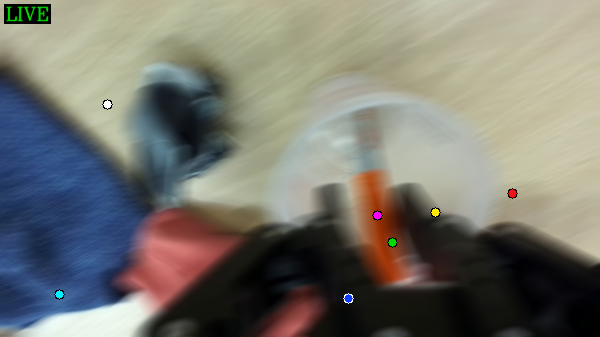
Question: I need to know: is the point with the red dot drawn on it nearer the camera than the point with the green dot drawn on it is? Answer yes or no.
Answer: no

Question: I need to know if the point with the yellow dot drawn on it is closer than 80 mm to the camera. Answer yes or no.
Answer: no

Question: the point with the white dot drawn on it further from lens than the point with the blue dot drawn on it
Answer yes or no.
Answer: yes

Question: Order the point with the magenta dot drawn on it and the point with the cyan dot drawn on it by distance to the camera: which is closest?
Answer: point with the magenta dot drawn on it

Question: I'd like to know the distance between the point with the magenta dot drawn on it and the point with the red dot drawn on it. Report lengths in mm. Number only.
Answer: 167

